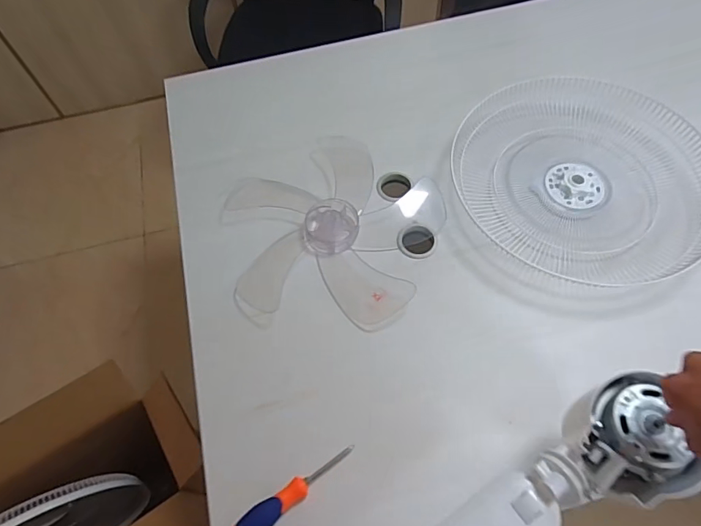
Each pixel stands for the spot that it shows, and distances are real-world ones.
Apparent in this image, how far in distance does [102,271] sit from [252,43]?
36.73 inches

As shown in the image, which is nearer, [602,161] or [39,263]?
[602,161]

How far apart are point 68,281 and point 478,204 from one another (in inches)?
57.21

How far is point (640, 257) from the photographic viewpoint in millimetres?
759

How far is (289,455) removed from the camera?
2.103 feet

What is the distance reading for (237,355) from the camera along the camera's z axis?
70.9 cm

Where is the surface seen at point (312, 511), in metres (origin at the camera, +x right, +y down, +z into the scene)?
(-0.049, 0.322, 0.607)

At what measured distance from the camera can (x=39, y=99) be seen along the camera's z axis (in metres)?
1.861

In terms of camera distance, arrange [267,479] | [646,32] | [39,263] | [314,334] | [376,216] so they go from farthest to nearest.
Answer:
[39,263] → [646,32] → [376,216] → [314,334] → [267,479]

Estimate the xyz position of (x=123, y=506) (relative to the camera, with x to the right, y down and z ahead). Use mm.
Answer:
(-660, 710, 1363)

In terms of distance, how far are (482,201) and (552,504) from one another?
1.649ft

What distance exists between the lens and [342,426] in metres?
0.657

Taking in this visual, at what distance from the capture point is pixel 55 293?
5.245ft

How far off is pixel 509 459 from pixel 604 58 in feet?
2.689

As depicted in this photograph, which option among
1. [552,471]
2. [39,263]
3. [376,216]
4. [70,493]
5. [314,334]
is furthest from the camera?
[39,263]

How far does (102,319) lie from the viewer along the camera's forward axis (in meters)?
1.542

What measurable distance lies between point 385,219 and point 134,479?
2.994ft

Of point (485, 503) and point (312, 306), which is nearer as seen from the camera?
point (485, 503)

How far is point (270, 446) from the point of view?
25.60 inches

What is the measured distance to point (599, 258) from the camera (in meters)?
0.780

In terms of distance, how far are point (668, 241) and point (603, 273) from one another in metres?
0.114

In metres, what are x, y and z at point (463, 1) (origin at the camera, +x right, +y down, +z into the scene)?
(0.281, -0.647, 1.158)

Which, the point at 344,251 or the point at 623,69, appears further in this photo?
the point at 623,69
